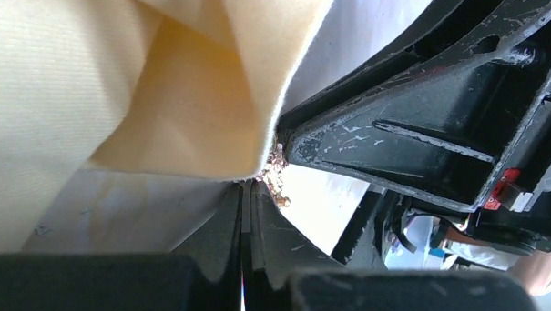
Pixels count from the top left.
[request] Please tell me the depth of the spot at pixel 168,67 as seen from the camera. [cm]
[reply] about 7.9 centimeters
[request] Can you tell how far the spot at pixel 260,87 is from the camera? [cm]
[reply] about 6.3 centimeters
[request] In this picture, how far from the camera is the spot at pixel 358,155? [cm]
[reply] about 15.7 centimeters
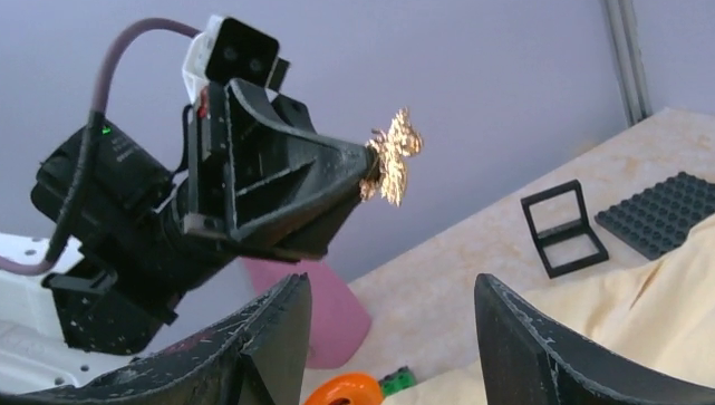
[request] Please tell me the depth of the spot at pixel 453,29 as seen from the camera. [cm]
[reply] about 70.5 centimeters
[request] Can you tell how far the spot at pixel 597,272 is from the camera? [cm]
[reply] about 50.0 centimeters
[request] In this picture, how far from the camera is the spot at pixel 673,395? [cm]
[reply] about 5.7 centimeters
